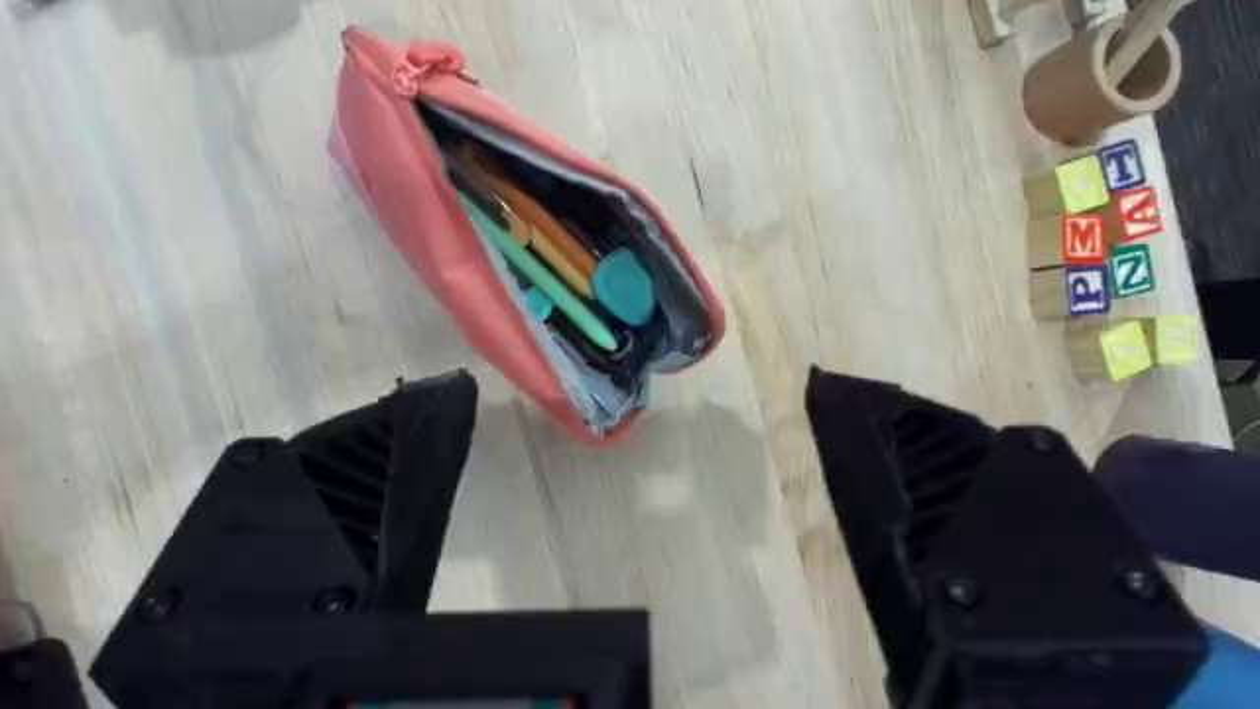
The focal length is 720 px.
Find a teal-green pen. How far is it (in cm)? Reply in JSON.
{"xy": [522, 258], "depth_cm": 36.5}
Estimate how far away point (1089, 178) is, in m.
0.432
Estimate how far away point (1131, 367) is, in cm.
43.5
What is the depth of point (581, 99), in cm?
40.8
